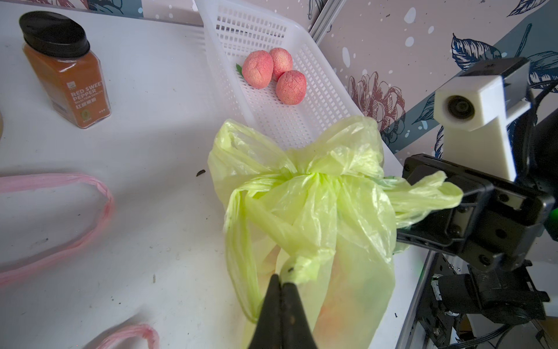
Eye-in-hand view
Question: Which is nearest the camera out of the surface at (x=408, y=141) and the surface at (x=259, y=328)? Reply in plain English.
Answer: The surface at (x=259, y=328), by the look of it.

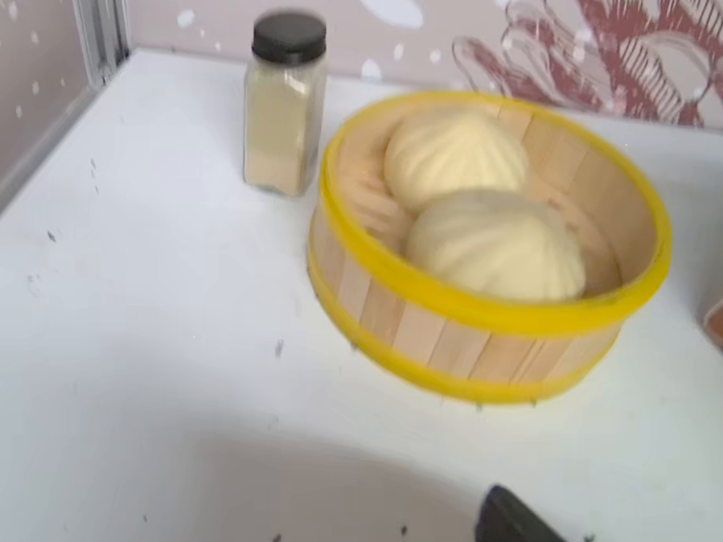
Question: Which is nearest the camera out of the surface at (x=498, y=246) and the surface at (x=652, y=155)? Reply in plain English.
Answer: The surface at (x=498, y=246), by the look of it.

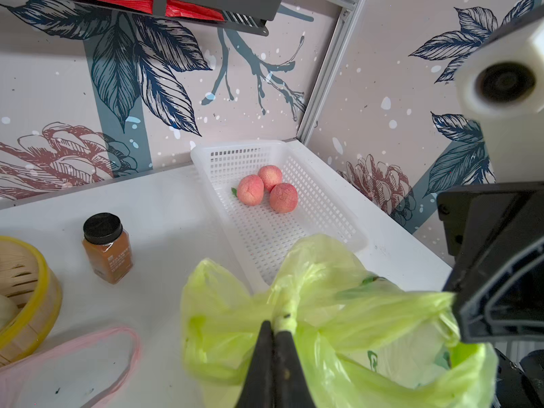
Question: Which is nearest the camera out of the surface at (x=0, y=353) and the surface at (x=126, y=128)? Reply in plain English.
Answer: The surface at (x=0, y=353), by the look of it.

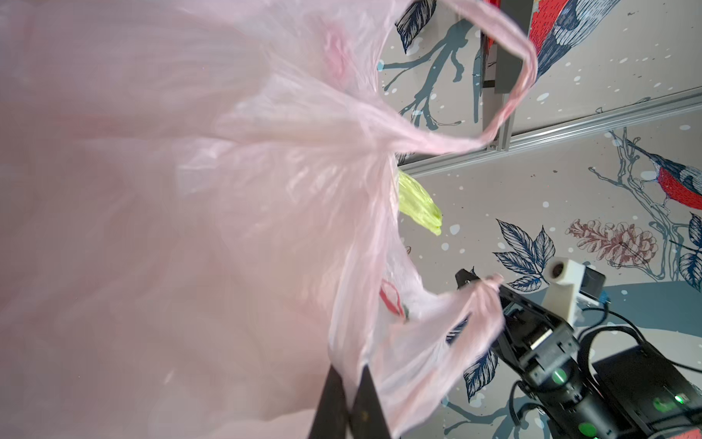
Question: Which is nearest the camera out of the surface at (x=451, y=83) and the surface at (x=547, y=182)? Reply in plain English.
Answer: The surface at (x=451, y=83), by the look of it.

